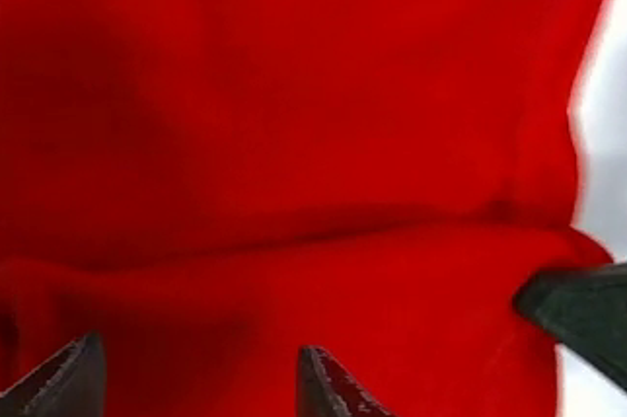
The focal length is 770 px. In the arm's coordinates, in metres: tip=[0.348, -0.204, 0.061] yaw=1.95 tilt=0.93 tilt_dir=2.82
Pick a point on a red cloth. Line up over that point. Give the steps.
Red cloth: pixel (295, 20)
Where the gripper would land: (111, 321)
Error right in the picture ≈ 0.057 m
Error up in the picture ≈ 0.069 m
Picture right, in the arm's axes = (cos(yaw), sin(yaw)) = (cos(1.95), sin(1.95)) = (-0.370, 0.929)
Picture up, in the arm's axes = (-sin(yaw), cos(yaw)) = (-0.929, -0.370)
Move = error right × picture right + error up × picture up = 0.057 × (-0.370, 0.929) + 0.069 × (-0.929, -0.370) = (-0.085, 0.027) m
Target = tip + move = (0.348, -0.204) + (-0.085, 0.027) = (0.263, -0.177) m
Length of the move = √((-0.085)² + 0.027²) = 0.089 m
Lined up before the move (within 0.02 m)? 0.089 ≥ 0.02, so no
